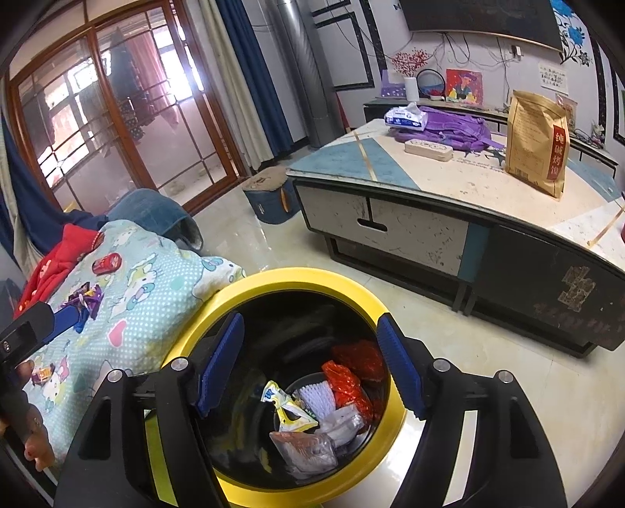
Prompt: how far away is the small red can near column 106, row 263 from the low coffee table near column 449, row 203
[cm] Return JSON.
Response: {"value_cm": 71.3}

Prompt: Which is the far one, the low coffee table near column 449, row 203 or the purple bag near column 449, row 129? Return JSON.
Response: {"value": "purple bag"}

Prompt: Range to the spot at pixel column 263, row 175? [cm] Return JSON.
Response: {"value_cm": 136.0}

Prompt: The spot at pixel column 330, row 122 vs the small red can near column 106, row 263: is the first one nearer the camera? Return JSON.
Response: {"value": false}

Prompt: Which has the lower depth value, the spot at pixel column 437, row 259 or the spot at pixel column 212, row 151? Return JSON.
Response: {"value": "spot at pixel column 437, row 259"}

Prompt: i need the depth for the spot at pixel column 459, row 299
[cm] Return JSON.
Response: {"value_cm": 63.3}

